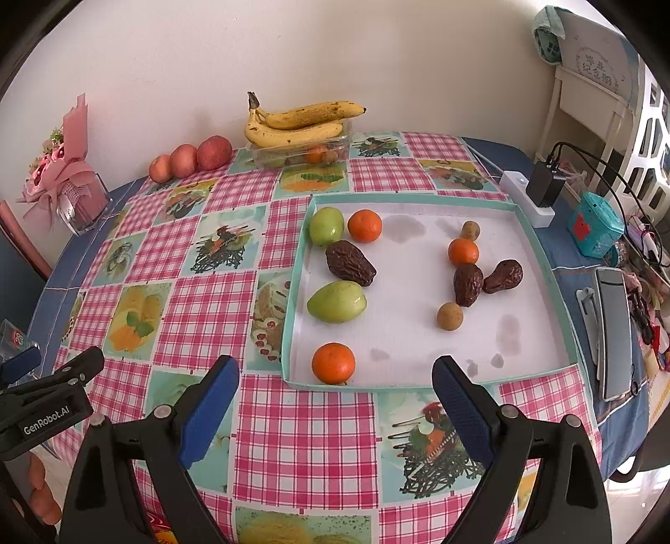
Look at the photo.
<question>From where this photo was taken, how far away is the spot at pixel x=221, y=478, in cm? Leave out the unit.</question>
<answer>16.5</answer>
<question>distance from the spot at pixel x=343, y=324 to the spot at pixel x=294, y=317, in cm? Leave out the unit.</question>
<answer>4.7</answer>
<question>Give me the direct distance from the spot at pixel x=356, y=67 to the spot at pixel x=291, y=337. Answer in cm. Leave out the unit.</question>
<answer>51.1</answer>
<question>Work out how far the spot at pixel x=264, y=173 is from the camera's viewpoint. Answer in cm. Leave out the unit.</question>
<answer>42.4</answer>
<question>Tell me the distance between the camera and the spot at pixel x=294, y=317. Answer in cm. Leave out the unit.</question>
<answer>23.8</answer>
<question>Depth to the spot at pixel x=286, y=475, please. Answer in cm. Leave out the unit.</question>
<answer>16.9</answer>
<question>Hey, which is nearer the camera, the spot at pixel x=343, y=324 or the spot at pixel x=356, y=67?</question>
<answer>spot at pixel x=343, y=324</answer>
